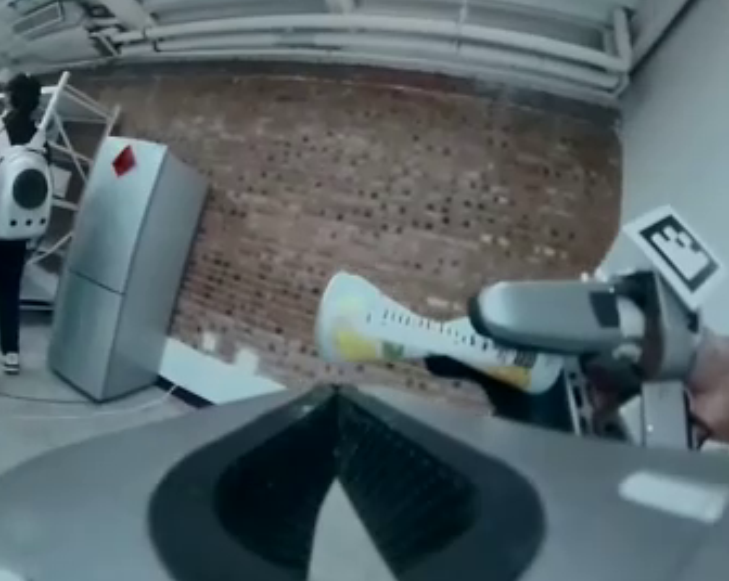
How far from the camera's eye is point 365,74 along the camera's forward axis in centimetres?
182.9

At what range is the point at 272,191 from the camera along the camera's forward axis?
74.94 inches

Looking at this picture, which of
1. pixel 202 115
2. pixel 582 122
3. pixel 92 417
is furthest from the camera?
pixel 202 115

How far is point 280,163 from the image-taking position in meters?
1.900

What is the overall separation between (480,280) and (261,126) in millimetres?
1684

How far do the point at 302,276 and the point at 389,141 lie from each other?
960 millimetres

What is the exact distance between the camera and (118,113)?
79.96 inches

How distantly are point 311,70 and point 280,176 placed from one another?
31.76 inches

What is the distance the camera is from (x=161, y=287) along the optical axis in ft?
5.701

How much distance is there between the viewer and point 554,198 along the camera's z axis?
1.690 m

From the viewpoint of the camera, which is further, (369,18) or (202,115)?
(202,115)

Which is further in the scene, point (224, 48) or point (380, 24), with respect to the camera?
point (224, 48)

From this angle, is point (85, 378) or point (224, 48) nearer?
point (85, 378)

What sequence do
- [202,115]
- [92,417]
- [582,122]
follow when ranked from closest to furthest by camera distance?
1. [92,417]
2. [582,122]
3. [202,115]

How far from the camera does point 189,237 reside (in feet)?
6.121

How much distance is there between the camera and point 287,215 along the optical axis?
189.2 centimetres

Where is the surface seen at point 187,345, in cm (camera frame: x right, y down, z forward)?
(-113.6, 39.4, 196.2)

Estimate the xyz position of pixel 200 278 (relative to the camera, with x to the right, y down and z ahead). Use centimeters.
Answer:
(-104.9, -5.3, 194.6)

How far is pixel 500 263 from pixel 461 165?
1.950ft

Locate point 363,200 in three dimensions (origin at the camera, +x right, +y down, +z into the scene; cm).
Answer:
(-0.1, -52.0, 183.9)

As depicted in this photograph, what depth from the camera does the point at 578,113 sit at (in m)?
1.649

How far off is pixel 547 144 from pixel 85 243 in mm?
2720

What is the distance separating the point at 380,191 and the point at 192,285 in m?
1.343
